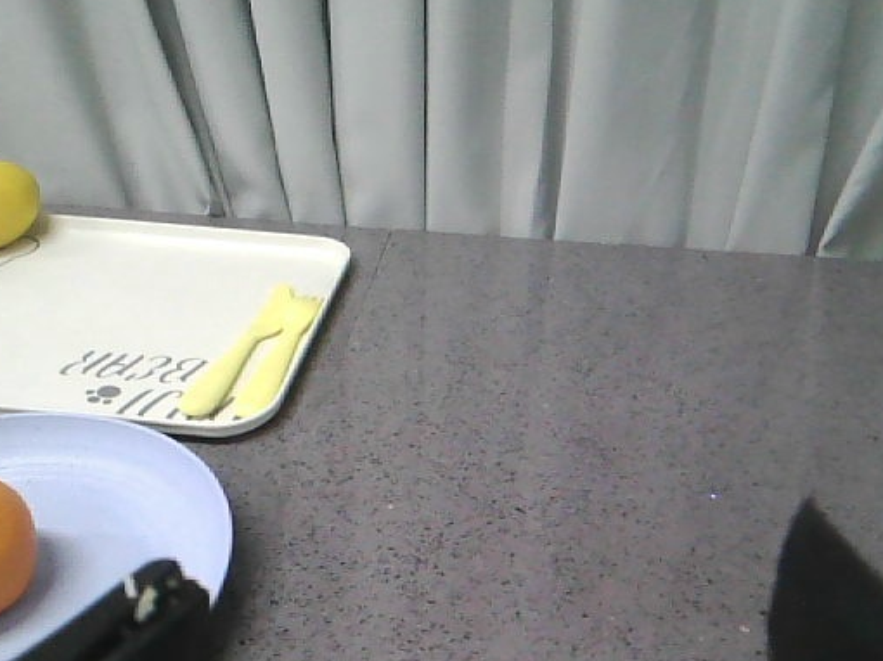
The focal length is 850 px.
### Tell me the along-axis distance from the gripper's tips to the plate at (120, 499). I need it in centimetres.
Roughly 28.3 centimetres.

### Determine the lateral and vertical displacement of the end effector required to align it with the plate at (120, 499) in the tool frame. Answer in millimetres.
Shift 179 millimetres to the left and 136 millimetres down.

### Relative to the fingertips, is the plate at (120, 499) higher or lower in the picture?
The plate at (120, 499) is higher in the picture.

